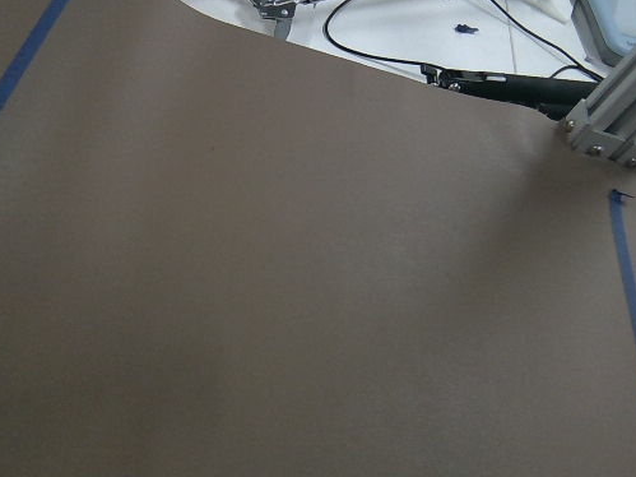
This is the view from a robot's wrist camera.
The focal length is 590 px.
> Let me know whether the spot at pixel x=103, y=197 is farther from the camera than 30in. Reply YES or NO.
NO
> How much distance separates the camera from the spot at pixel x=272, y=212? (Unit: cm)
approximately 33.5cm
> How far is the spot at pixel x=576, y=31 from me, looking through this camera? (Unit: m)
approximately 0.751m
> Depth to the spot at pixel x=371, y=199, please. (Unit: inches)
approximately 14.2in
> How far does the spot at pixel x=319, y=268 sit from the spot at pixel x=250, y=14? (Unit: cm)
approximately 35.9cm
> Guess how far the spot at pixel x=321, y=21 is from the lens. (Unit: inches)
approximately 24.5in
